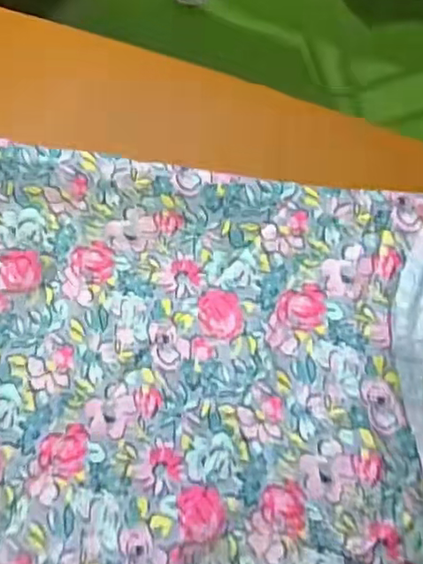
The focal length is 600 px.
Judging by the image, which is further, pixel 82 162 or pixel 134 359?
pixel 134 359

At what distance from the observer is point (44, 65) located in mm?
744

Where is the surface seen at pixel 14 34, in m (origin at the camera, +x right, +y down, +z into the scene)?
(-0.256, -0.320, 0.704)

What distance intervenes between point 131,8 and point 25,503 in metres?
0.997

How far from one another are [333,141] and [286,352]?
1.145 feet

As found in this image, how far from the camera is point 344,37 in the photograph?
112.8 centimetres

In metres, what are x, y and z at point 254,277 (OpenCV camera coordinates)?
(0.037, -0.008, 0.568)

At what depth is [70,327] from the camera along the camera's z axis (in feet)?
1.893

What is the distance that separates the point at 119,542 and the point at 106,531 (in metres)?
0.014

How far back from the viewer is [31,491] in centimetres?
54.4

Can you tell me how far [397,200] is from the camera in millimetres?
550

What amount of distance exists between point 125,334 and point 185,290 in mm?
71

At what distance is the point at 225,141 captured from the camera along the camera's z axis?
836mm

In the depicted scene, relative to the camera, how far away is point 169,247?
55.6 cm

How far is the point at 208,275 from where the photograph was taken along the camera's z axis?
1.871ft

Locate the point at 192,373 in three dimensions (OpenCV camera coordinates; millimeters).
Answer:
(-21, 79, 584)

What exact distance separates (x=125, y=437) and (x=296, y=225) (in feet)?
0.793

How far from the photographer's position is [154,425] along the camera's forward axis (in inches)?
22.49

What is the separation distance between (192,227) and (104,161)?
0.099 m
